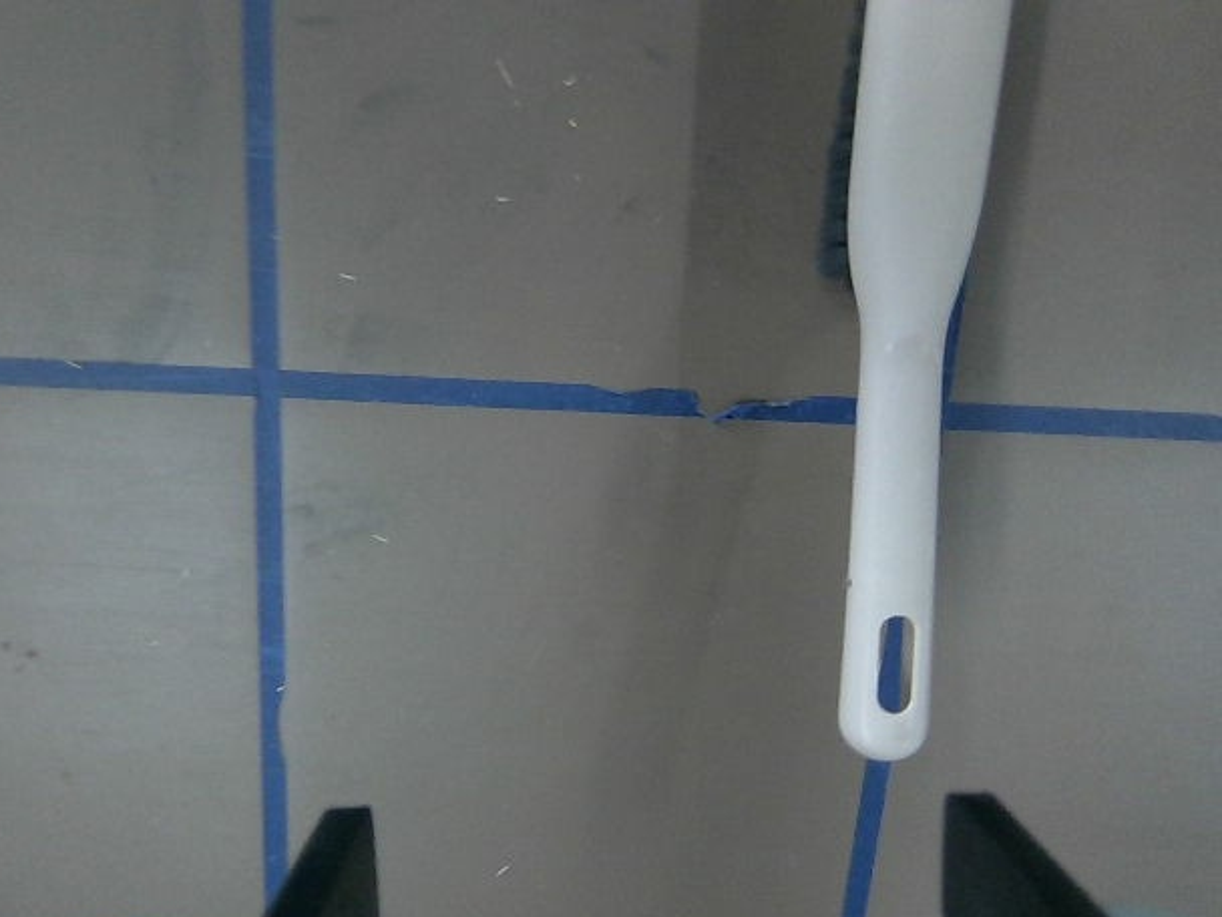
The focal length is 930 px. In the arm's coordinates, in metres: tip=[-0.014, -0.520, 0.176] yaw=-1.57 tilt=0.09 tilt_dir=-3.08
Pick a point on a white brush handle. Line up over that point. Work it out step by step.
White brush handle: at (933, 51)
Going straight down, the gripper lands at: (615, 543)
Error right in the image ≈ 0.089 m
Error up in the image ≈ 0.154 m
Image right, in the arm's axes = (cos(yaw), sin(yaw)) = (cos(-1.57), sin(-1.57)) = (0.001, -1.000)
Image up, in the arm's axes = (-sin(yaw), cos(yaw)) = (1.000, 0.001)
Move = error right × image right + error up × image up = 0.089 × (0.001, -1.000) + 0.154 × (1.000, 0.001) = (0.154, -0.089) m
Goal = tip + move = (-0.014, -0.520) + (0.154, -0.089) = (0.140, -0.609) m
Distance to move = √(0.154² + (-0.089)²) = 0.178 m
Lined up before moving (within 0.02 m)? 0.178 ≥ 0.02, so no
